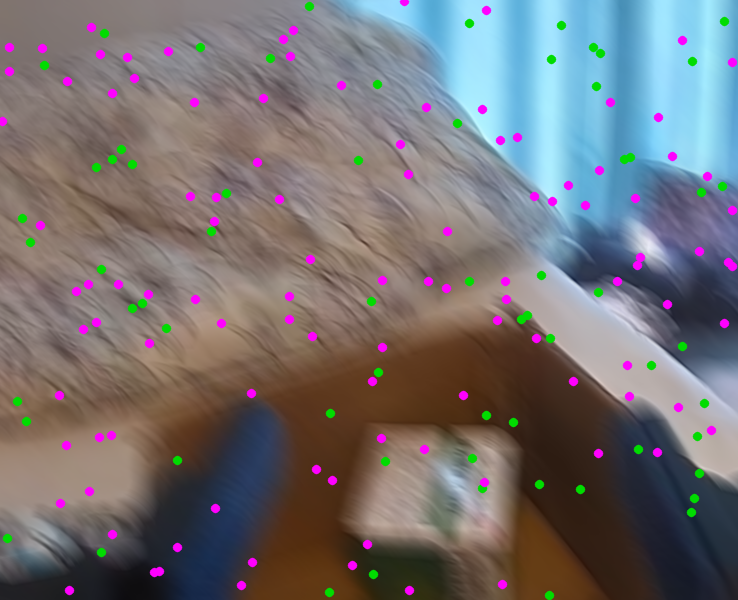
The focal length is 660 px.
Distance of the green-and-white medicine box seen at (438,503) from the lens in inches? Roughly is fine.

13

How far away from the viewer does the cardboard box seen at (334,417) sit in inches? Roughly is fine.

15

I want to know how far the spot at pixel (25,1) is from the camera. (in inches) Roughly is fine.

42

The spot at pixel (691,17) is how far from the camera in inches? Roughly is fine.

63

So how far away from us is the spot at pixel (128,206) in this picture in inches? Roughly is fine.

28

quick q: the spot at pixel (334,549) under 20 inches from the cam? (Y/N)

Y

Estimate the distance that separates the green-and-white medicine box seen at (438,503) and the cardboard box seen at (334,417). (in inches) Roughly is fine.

3

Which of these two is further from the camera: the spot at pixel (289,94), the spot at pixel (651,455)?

spot at pixel (289,94)

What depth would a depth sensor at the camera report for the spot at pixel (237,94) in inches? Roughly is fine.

31

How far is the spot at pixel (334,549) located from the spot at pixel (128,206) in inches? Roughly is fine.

19

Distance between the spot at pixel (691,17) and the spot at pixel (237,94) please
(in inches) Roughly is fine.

58

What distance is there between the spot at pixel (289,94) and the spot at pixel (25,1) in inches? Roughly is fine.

28

